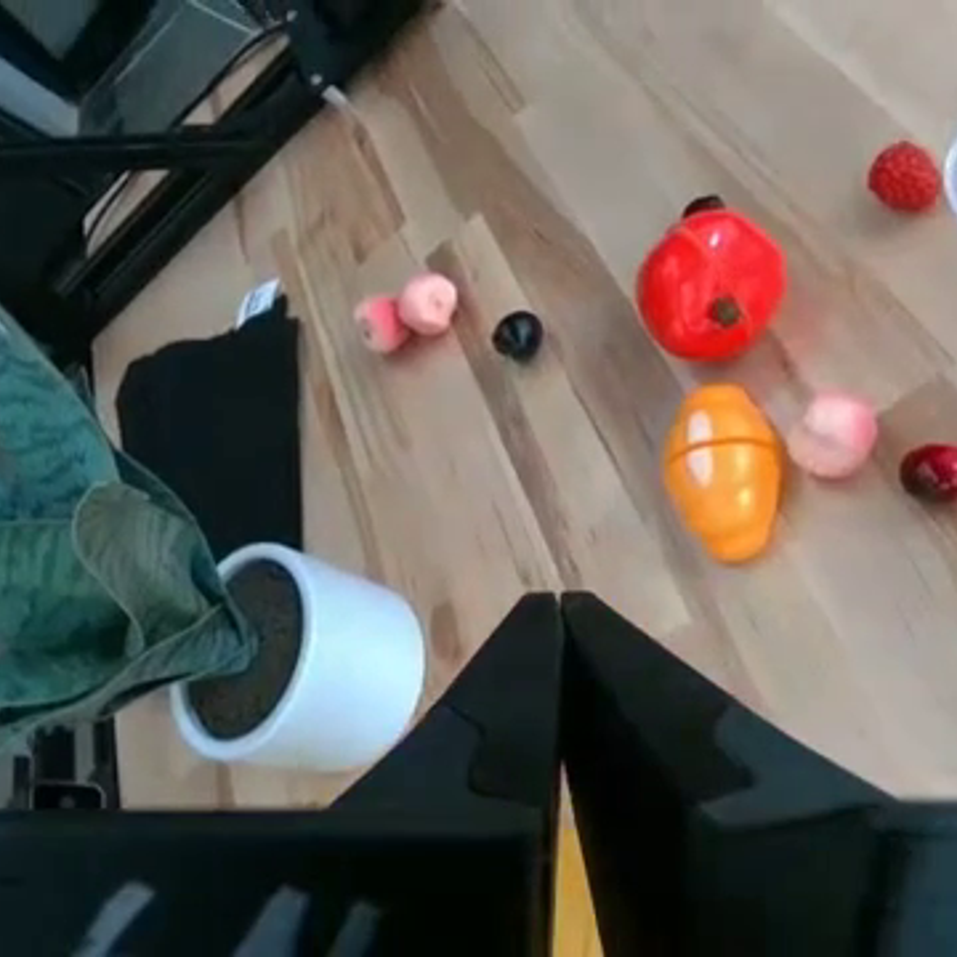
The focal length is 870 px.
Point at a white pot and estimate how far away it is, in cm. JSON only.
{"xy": [336, 721], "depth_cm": 37.5}
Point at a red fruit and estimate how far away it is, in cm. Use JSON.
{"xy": [902, 171], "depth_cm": 33.5}
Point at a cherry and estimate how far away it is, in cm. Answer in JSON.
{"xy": [937, 466], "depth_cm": 29.1}
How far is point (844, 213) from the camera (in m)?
0.366
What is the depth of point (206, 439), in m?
0.561
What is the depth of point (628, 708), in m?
0.073
